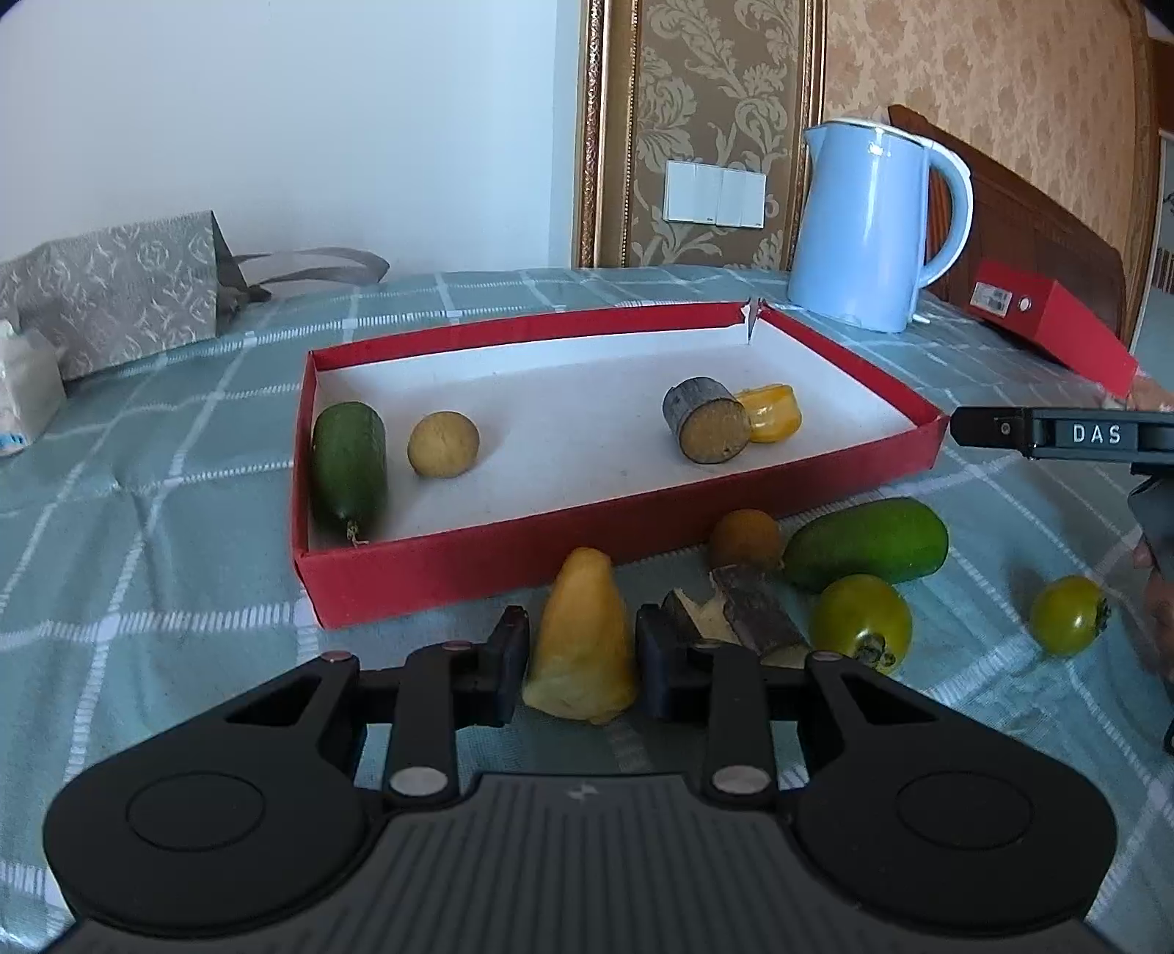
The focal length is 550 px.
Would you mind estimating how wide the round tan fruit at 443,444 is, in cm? About 3.2 centimetres.
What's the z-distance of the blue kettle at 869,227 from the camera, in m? About 0.482 metres.
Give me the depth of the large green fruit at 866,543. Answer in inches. About 7.1 inches.
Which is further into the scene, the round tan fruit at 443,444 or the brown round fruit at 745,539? The round tan fruit.
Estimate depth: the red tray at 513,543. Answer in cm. About 17.2 centimetres.
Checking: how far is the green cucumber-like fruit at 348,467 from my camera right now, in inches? About 7.6 inches.
